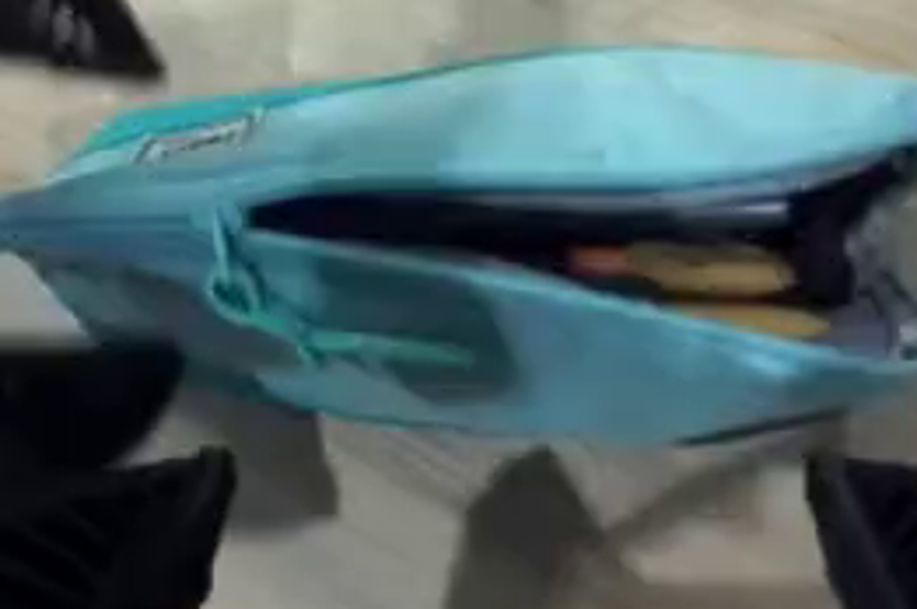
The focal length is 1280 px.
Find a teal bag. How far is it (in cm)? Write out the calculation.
Pixel: (397, 334)
Endpoints: (462, 68), (462, 428)
Size in pixels = 428 - 68 = 360 px
Real size: about 8.4 cm
Depth = focal length * real size / size in pixels = 1280 * 8.4 / 360 = 29.9 cm
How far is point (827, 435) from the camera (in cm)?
33.0
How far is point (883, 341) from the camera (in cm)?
28.0
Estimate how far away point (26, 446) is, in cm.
25.5
